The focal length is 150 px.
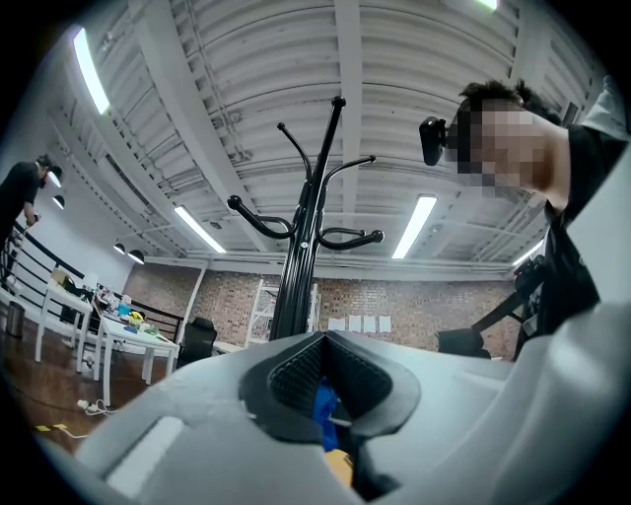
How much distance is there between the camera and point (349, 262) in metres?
2.830

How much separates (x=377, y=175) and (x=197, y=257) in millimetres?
4518

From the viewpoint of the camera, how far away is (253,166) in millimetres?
1654

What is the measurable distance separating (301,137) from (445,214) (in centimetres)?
234.1

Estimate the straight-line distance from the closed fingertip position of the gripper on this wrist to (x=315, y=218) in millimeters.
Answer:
195

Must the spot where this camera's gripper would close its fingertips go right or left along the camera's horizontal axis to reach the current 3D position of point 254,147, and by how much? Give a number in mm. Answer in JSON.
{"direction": "left", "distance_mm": 775}

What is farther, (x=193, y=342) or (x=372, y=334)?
(x=372, y=334)

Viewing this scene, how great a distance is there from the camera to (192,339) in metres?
1.582

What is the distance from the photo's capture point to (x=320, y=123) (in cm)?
119.5

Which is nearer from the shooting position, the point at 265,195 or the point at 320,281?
the point at 265,195

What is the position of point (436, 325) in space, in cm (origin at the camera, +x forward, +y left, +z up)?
(230.8, -223.6, -132.2)

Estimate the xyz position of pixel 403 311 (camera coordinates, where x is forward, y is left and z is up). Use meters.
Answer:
(2.556, -1.593, -1.026)

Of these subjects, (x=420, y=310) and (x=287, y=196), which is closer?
(x=287, y=196)

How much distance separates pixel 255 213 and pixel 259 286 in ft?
4.014

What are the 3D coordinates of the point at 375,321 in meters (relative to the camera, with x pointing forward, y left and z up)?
(2.518, -0.998, -1.159)

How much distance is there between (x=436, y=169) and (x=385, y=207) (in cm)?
85.2

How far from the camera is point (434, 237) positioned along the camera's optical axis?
2.303 m

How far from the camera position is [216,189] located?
1.608 meters

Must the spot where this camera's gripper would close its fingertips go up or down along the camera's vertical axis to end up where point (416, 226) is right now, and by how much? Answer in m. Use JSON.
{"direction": "up", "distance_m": 0.404}

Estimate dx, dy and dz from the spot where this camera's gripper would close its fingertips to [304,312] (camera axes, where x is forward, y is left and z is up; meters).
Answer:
(0.099, 0.031, -0.026)

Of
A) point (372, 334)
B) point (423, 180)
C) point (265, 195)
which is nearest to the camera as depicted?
point (423, 180)

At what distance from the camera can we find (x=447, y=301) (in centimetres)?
249.9

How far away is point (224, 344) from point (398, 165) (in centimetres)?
379.2

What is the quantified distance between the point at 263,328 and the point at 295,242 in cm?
292.6

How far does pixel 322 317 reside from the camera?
8.658 feet

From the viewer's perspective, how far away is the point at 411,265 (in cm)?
257.9

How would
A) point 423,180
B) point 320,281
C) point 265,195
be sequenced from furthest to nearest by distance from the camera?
point 320,281 > point 265,195 > point 423,180
